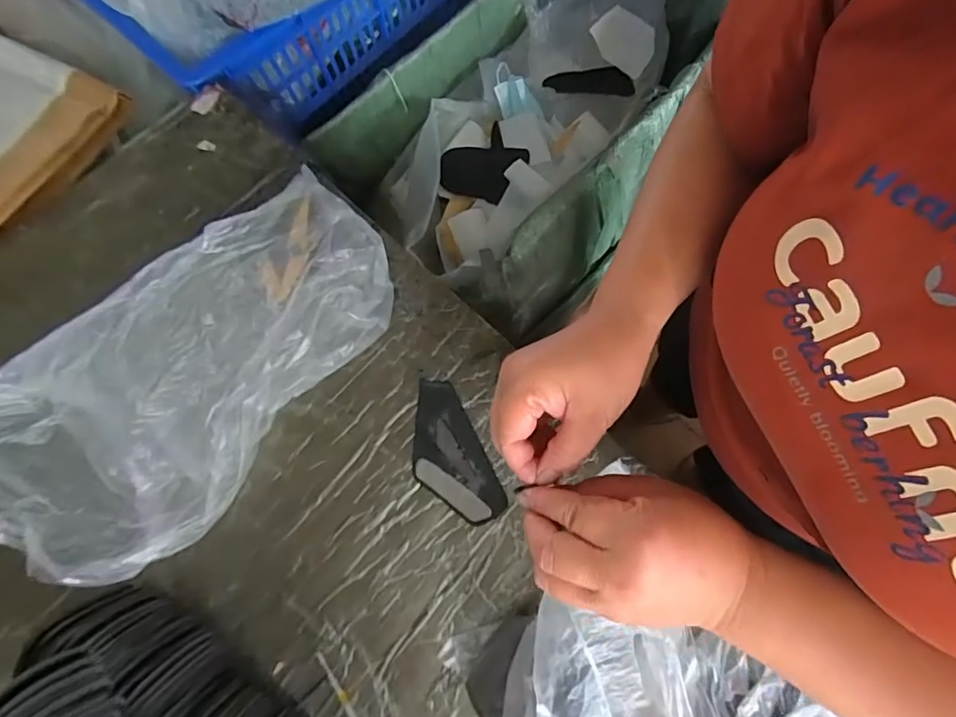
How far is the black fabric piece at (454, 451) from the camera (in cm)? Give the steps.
Edges: (421, 379), (492, 520)
True size ≈ 15.3 cm
Size in the image = √((492 - 421)² + (520 - 379)²) = 158 px
Focal length ≈ 510 px
Distance from the camera = focal length · true size / size in the image = 510 · 15.3 / 158 = 49.4 cm
